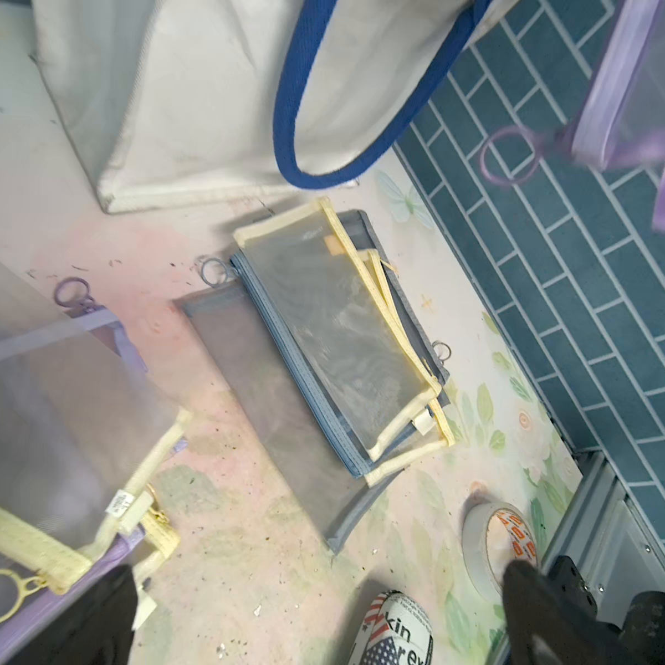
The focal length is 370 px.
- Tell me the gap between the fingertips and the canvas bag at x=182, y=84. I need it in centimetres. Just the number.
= 28.1
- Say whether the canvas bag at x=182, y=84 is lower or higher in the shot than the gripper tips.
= higher
